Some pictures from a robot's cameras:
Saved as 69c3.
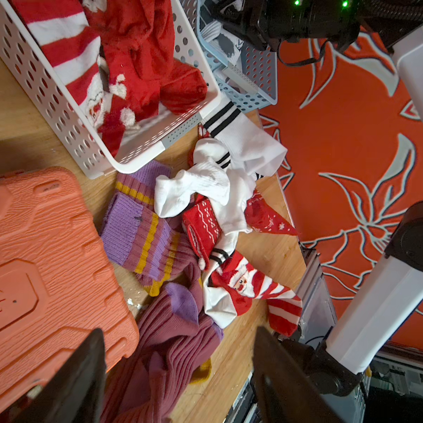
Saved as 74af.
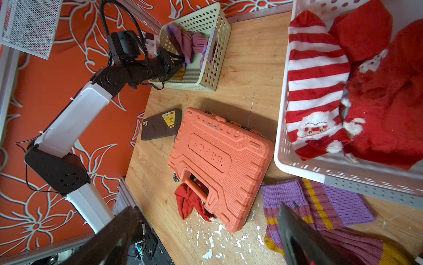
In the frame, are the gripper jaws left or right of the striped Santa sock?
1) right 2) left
2
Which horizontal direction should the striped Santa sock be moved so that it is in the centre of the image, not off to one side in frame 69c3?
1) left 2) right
2
